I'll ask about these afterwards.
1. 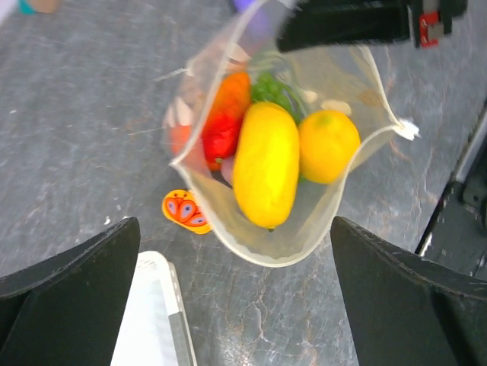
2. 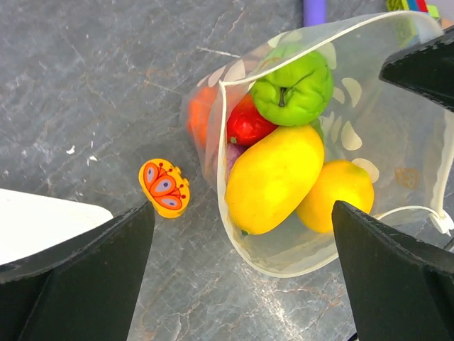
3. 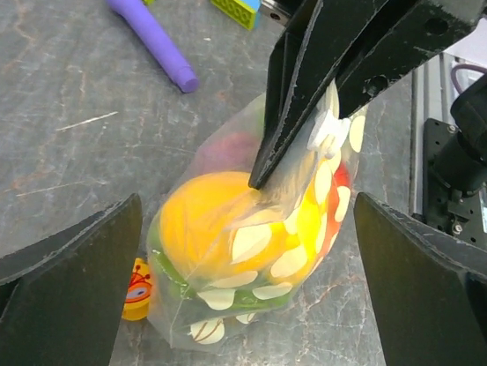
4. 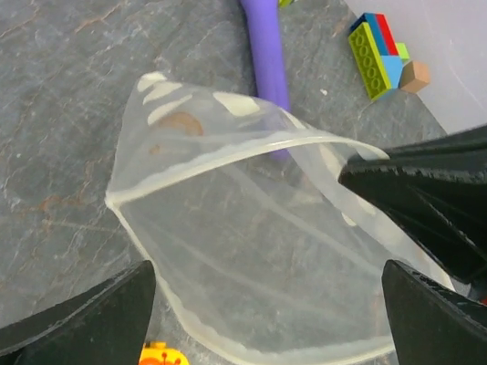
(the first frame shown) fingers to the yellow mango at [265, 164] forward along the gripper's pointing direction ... 117 millimeters
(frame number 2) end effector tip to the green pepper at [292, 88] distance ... 125 millimeters
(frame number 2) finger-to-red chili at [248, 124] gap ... 140 millimeters
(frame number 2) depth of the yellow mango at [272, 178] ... 238 millimeters
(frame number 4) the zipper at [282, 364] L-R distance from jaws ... right: 11 millimeters
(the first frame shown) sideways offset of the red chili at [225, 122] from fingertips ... left: 11 millimeters
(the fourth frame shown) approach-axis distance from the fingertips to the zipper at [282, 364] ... 50 millimeters
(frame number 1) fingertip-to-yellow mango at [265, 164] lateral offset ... right: 26 millimeters
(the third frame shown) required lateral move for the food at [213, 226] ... left
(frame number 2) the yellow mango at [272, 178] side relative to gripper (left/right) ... right
